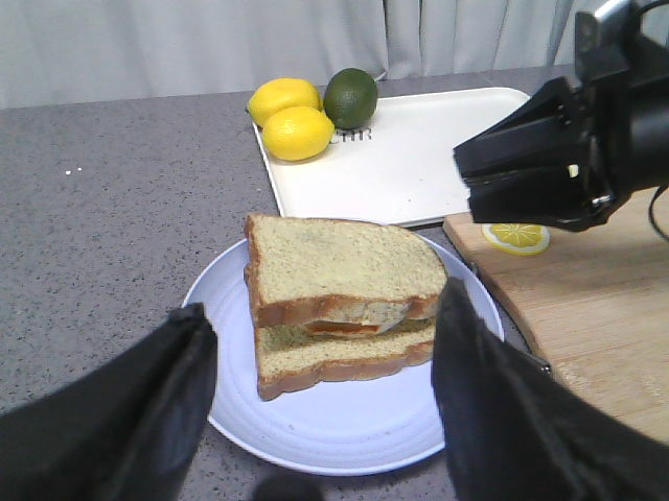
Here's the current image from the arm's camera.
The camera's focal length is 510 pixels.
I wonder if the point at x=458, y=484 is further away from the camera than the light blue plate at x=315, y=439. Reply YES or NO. NO
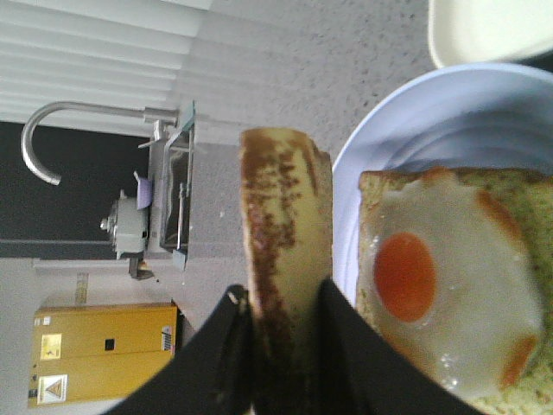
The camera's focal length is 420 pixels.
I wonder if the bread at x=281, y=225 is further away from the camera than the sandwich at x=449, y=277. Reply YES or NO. NO
